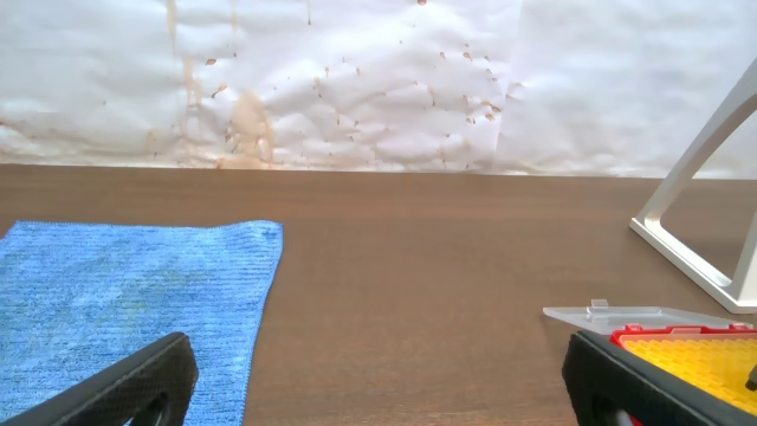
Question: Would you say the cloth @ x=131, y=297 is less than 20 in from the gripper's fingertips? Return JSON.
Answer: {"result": true}

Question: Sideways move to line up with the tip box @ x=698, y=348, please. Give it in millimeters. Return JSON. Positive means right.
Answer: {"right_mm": 212}

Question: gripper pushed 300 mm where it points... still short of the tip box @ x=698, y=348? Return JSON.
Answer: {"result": false}

